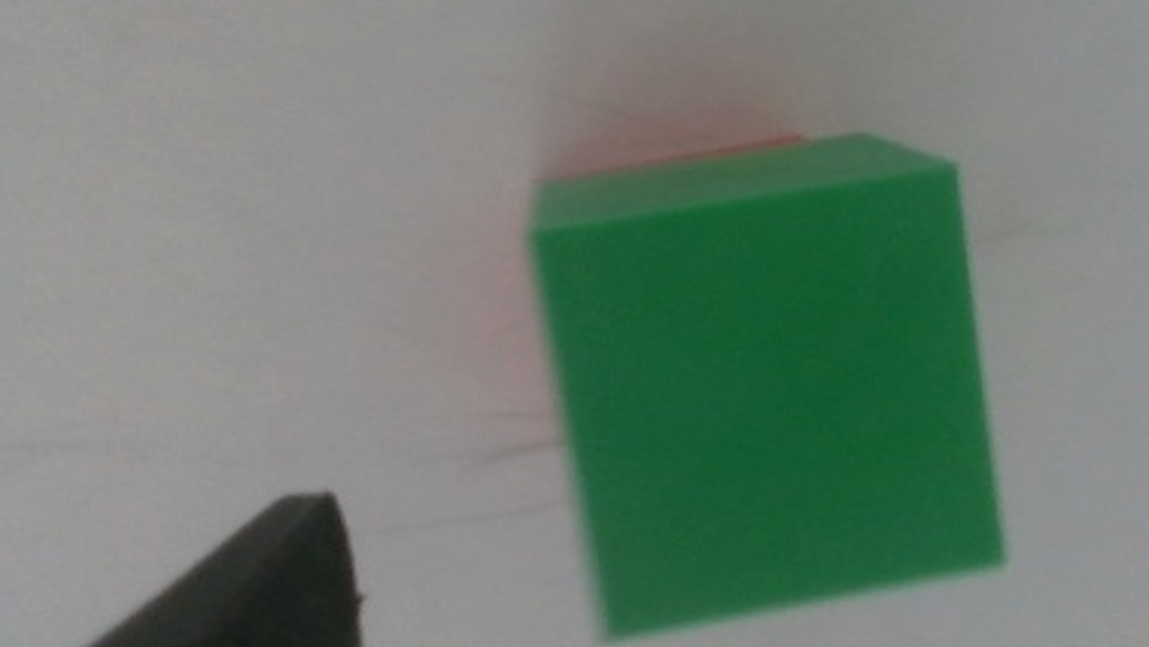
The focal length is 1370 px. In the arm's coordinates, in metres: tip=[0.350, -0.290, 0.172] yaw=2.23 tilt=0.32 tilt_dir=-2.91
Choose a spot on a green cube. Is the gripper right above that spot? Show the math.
Green cube: pixel (770, 387)
Spot straight below the gripper: (745, 465)
Error right in the image: about 0.003 m
Error up in the image: about 0.009 m
Image right, in the arm's axes = (cos(yaw), sin(yaw)) = (cos(2.23), sin(2.23)) = (-0.612, 0.790)
Image up, in the arm's axes = (-sin(yaw), cos(yaw)) = (-0.790, -0.612)
Move = error right * image right + error up * image up = 0.003 * (-0.612, 0.790) + 0.009 * (-0.790, -0.612) = (-0.009, -0.003) m
Target = tip + move = (0.350, -0.290) + (-0.009, -0.003) = (0.341, -0.293) m
Length of the move = sqrt((-0.009)^2 + (-0.003)^2) = 0.009 m
Lined up (within 0.02 m)? 0.009 < 0.02, so yes
